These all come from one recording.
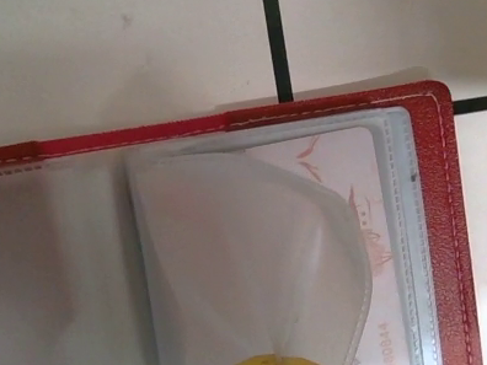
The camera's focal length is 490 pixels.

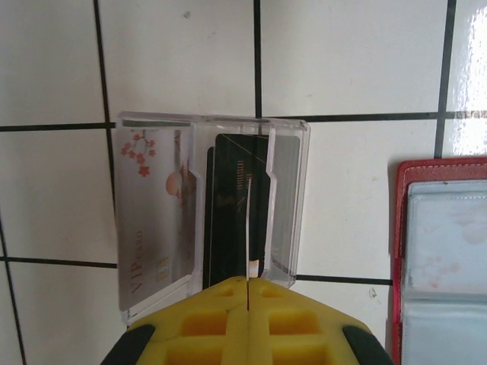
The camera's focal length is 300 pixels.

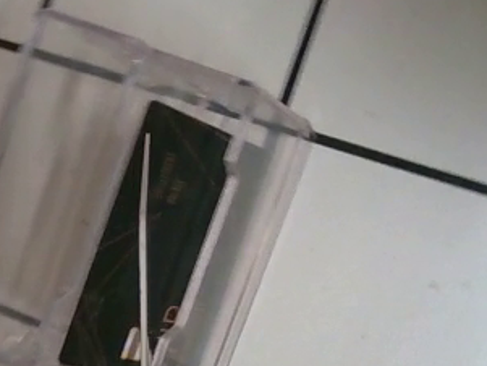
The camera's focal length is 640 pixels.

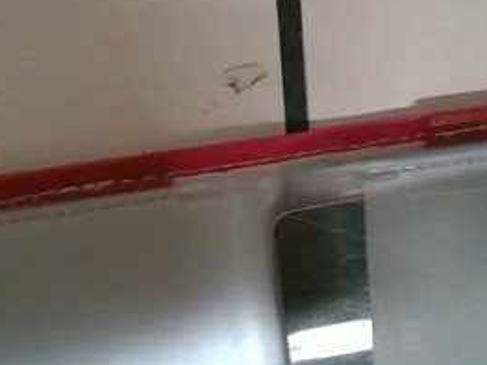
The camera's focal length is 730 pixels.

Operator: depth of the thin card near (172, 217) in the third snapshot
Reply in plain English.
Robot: From the lens, the thin card near (172, 217) in the third snapshot is about 19.2 cm away.
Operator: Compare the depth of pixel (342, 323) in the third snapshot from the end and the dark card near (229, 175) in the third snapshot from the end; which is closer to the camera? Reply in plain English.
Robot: For pixel (342, 323) in the third snapshot from the end versus the dark card near (229, 175) in the third snapshot from the end, closer to the camera is pixel (342, 323) in the third snapshot from the end.
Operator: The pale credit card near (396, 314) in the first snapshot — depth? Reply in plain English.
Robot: Seen from the camera, the pale credit card near (396, 314) in the first snapshot lies at a depth of 13.0 cm.
